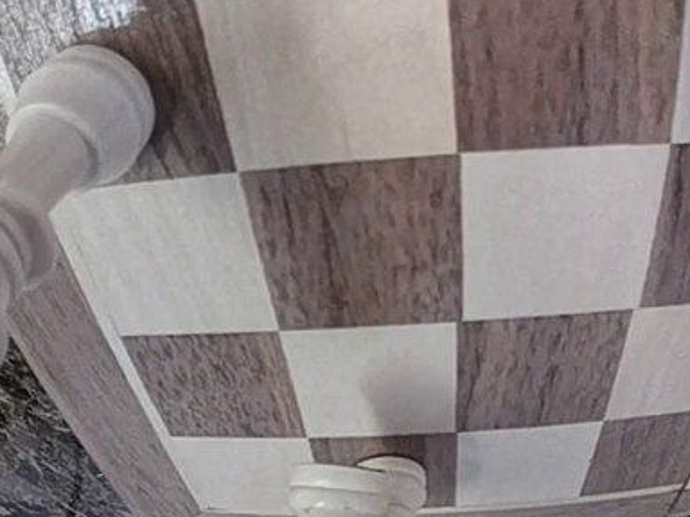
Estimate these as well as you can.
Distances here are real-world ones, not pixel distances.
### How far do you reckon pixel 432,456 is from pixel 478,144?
About 71 mm.

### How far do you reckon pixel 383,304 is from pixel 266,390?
About 31 mm.

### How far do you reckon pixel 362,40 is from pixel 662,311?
About 67 mm.

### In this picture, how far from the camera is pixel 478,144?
About 78 mm.

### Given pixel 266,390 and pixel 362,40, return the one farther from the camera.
Pixel 266,390.

